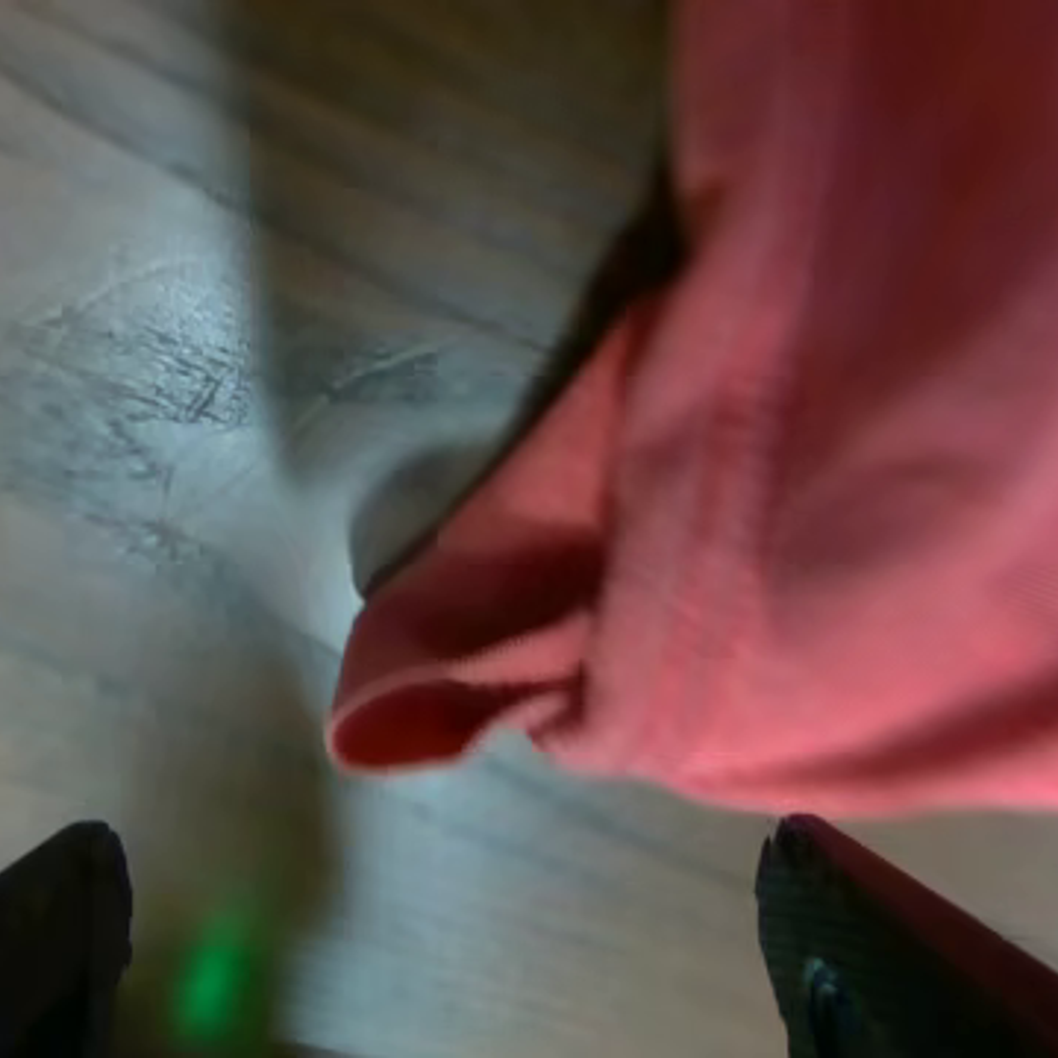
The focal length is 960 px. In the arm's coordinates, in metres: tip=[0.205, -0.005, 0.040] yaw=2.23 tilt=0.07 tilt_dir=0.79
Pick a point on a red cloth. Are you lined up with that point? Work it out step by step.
Red cloth: pixel (912, 545)
Going straight down, the gripper lands at: (437, 678)
Offset right in the image ≈ 0.051 m
Offset up in the image ≈ 0.024 m
Image right, in the arm's axes = (cos(yaw), sin(yaw)) = (cos(2.23), sin(2.23)) = (-0.612, 0.790)
Image up, in the arm's axes = (-sin(yaw), cos(yaw)) = (-0.790, -0.612)
Move = offset right × image right + offset up × image up = 0.051 × (-0.612, 0.790) + 0.024 × (-0.790, -0.612) = (-0.050, 0.026) m
New position = tip + move = (0.205, -0.005) + (-0.050, 0.026) = (0.155, 0.021) m
Length of the move = √((-0.050)² + 0.026²) = 0.056 m
Lined up (within 0.02 m)? 0.056 ≥ 0.02, so no
